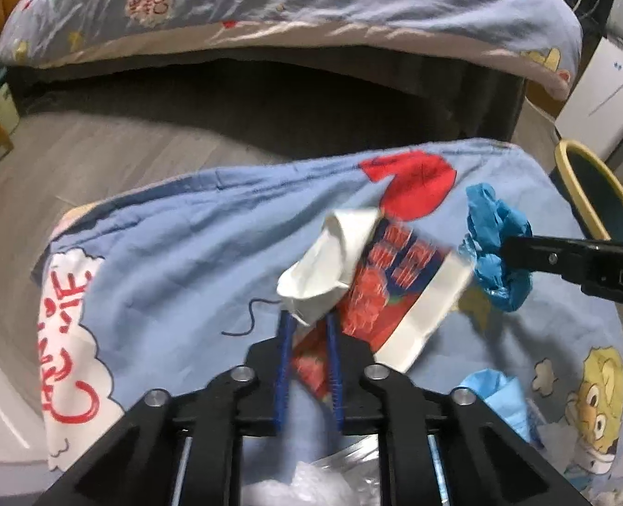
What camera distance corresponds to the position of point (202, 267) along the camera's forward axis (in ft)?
0.521

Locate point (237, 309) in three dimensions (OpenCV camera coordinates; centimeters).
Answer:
(-4.2, 3.2, 15.5)

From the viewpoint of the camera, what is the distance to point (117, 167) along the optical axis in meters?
0.505

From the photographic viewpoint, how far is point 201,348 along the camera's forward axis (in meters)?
0.142

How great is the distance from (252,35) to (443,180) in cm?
42.5

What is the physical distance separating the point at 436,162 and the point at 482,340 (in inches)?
5.81

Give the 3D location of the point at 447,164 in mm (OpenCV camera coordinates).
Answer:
(119, -77, 222)

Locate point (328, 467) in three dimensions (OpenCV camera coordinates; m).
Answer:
(0.009, 0.113, 0.118)

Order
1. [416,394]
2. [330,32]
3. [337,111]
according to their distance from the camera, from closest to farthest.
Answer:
1. [416,394]
2. [330,32]
3. [337,111]

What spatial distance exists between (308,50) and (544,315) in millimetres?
533

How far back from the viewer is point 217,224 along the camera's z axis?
0.171 m

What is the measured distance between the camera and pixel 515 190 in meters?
0.229

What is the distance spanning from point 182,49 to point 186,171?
0.925ft

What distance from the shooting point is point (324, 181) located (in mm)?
191

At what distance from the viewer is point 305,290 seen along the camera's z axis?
0.121 meters

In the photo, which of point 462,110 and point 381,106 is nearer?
point 462,110

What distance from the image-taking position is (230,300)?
0.156 metres

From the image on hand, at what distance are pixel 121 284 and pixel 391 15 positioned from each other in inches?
18.16

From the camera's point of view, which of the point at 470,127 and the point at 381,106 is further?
the point at 381,106

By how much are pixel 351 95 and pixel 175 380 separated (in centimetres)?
75.0

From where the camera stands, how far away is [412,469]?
0.146ft

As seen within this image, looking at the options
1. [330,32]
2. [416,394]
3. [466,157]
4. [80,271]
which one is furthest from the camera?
[330,32]

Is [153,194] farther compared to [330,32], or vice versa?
[330,32]
